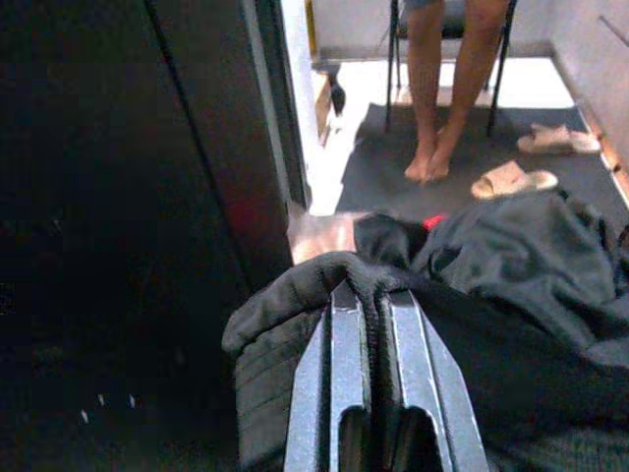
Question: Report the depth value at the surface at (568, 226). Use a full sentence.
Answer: From the lens, the surface at (568, 226) is about 36.3 cm away.

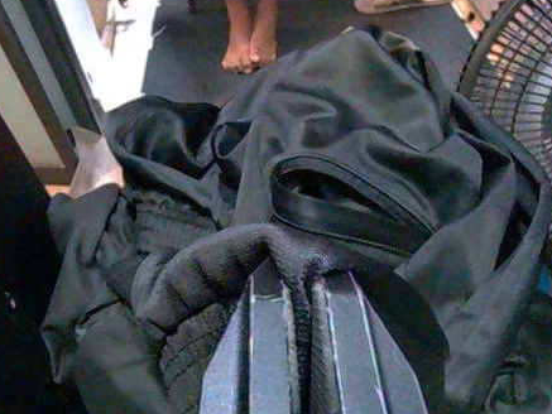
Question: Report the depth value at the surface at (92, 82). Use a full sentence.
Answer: From the lens, the surface at (92, 82) is about 116.0 cm away.

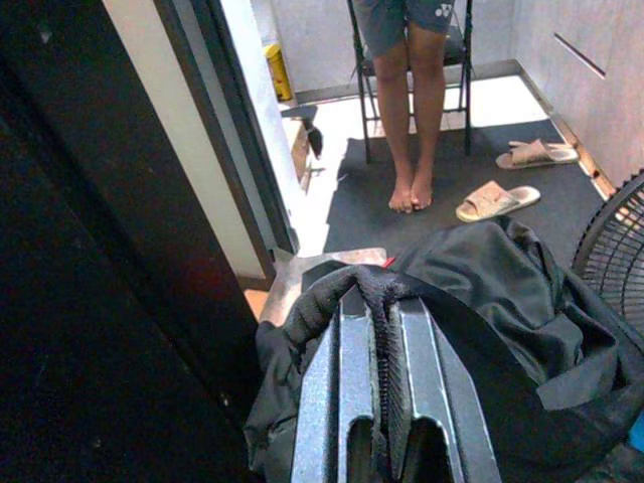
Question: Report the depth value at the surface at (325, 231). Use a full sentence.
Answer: From the lens, the surface at (325, 231) is about 139.4 cm away.

